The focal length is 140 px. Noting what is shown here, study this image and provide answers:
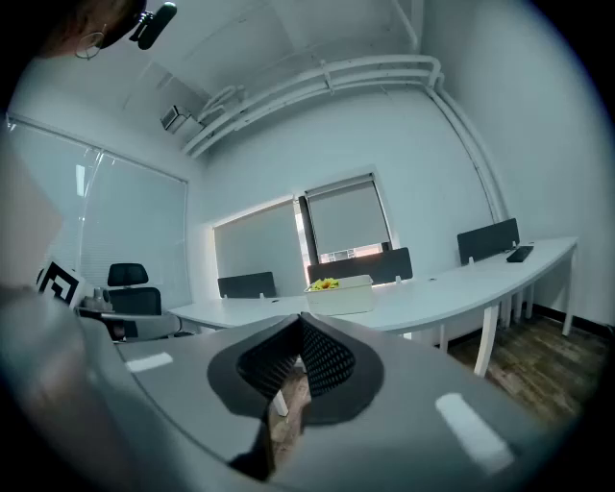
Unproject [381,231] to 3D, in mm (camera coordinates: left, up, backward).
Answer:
(-721, 116, -1246)

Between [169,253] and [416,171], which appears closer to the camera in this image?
[416,171]

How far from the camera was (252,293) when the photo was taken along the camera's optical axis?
137.2 cm

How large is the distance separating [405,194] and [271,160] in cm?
138.9

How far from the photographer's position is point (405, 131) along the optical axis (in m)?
1.024

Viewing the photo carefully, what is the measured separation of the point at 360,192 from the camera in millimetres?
1326

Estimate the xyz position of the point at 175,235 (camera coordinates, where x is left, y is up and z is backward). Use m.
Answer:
(1.558, 0.094, -1.423)

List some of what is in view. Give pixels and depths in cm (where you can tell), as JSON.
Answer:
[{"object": "black office chair", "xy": [127, 287]}, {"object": "basket", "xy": [342, 296], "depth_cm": 66.6}]

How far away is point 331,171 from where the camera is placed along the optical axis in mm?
1252

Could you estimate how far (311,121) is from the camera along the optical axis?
1.364 metres

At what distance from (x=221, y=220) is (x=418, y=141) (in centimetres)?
239.0

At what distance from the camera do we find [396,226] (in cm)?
103.7

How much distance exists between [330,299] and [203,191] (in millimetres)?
2244

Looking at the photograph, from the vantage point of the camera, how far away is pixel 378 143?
1.113 m

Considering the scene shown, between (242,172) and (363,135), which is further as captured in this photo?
(242,172)

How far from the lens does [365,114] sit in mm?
1163

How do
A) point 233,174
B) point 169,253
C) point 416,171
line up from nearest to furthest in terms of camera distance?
point 416,171
point 169,253
point 233,174

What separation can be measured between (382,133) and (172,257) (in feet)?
8.590
